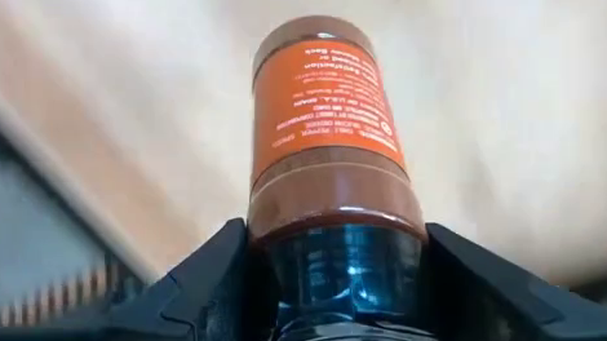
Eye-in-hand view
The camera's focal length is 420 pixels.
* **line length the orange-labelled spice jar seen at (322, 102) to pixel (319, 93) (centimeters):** 0.4
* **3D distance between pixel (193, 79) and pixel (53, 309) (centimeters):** 22.1
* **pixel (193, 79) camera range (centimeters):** 21.1
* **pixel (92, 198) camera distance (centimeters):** 25.3
